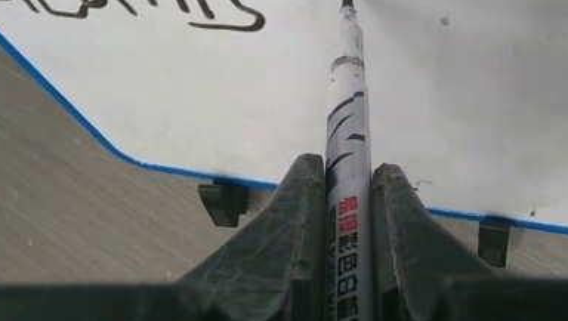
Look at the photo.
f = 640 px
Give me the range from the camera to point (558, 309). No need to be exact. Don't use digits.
Three centimetres.

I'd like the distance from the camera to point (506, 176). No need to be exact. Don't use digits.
Twenty-four centimetres.

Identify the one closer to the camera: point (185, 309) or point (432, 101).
Point (185, 309).

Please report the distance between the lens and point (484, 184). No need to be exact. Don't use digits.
Twenty-five centimetres.

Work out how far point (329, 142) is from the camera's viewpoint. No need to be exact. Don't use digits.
Fourteen centimetres.

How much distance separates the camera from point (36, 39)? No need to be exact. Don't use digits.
Twenty-seven centimetres.

